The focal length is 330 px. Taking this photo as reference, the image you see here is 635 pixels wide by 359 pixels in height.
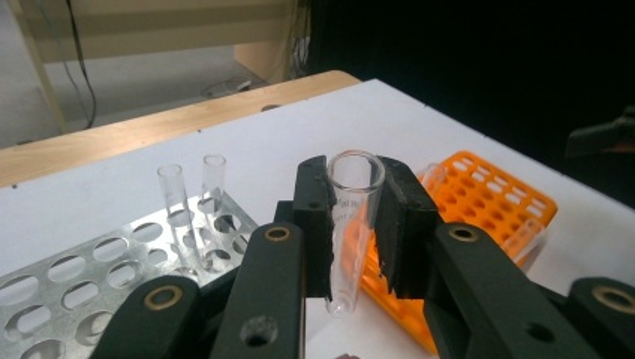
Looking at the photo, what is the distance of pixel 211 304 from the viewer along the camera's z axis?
6.8 centimetres

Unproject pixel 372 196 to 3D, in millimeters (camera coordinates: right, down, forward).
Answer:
(15, 5, 87)

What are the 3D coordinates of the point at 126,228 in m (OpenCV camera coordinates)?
(-0.129, 0.033, 0.218)

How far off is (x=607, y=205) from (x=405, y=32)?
3.304 feet

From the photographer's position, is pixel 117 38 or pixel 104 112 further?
pixel 104 112

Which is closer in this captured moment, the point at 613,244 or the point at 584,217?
the point at 613,244

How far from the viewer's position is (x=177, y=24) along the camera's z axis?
4.786 ft

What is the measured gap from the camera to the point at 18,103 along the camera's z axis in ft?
5.296

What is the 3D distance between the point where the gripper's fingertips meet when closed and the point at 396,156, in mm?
374

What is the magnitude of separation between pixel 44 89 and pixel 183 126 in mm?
1296

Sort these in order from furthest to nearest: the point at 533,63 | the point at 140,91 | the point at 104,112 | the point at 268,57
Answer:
the point at 268,57 > the point at 140,91 > the point at 104,112 > the point at 533,63

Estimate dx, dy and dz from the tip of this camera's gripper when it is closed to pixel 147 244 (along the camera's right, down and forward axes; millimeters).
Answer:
(-120, 35, 96)

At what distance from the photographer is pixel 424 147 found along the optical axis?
499 mm

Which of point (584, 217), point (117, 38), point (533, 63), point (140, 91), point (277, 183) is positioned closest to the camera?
point (277, 183)

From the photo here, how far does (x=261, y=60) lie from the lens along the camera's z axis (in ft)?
6.916

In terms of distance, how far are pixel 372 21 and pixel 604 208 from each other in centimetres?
117.6

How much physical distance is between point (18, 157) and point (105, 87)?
172.6 centimetres

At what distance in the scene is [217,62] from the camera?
7.515 ft

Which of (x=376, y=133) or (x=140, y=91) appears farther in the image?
(x=140, y=91)

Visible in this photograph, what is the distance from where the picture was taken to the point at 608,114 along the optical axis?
0.848 metres

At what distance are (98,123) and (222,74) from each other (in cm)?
86.3

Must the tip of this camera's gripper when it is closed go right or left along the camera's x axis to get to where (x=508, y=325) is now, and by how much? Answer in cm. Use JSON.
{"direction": "right", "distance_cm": 2.0}

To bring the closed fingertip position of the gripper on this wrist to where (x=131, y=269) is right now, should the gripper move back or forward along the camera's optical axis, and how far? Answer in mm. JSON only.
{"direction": "forward", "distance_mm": 82}

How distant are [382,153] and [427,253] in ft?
1.314

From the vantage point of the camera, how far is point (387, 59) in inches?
53.63

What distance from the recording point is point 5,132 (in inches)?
56.52

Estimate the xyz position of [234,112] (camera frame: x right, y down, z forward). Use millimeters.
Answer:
(-136, -109, 531)
